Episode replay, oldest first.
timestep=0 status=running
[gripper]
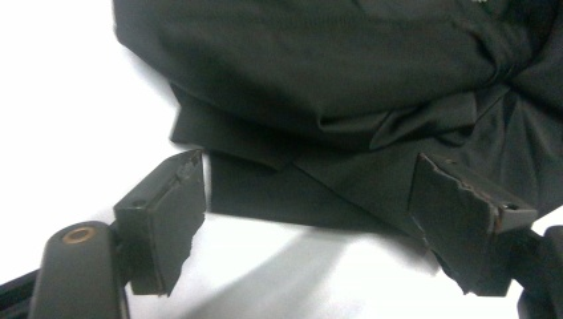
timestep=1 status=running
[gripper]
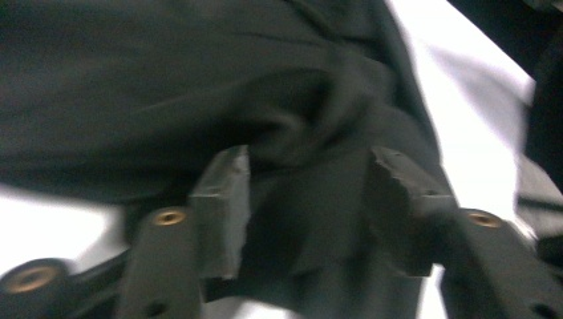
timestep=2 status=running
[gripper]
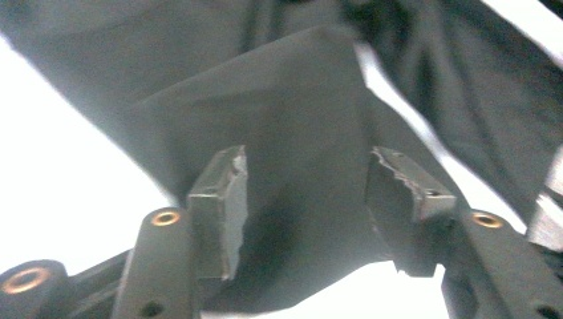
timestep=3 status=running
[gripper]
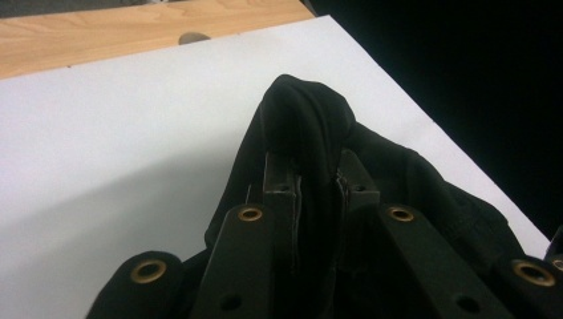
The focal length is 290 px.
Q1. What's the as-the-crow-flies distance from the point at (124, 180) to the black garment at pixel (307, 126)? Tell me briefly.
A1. Around 0.200 m.

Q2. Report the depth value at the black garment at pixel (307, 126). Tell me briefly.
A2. Somewhere near 0.093 m.

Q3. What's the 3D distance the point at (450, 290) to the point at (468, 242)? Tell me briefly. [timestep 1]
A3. Roughly 0.013 m.

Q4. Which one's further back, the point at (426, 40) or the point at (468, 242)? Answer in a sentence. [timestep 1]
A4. It's the point at (426, 40).

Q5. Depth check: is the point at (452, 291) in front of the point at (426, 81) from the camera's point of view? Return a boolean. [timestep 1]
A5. true

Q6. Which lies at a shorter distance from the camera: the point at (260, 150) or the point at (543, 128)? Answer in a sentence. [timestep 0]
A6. The point at (260, 150) sits closer.

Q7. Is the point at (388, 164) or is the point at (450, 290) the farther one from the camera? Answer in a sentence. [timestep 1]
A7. My answer is the point at (388, 164).

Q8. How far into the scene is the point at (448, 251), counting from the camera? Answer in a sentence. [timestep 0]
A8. The camera is 0.076 m from the point at (448, 251).

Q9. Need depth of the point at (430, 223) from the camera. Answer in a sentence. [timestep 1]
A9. The camera is 0.073 m from the point at (430, 223).

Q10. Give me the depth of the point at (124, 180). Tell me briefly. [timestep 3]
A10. Around 0.235 m.

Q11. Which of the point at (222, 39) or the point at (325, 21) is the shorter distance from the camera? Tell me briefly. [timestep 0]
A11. The point at (222, 39).

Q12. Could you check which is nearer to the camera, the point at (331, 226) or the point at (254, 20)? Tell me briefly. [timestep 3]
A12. Should be the point at (331, 226).

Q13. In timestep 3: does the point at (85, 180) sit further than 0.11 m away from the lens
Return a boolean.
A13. true

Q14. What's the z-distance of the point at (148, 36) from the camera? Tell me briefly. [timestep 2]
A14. Roughly 0.197 m.

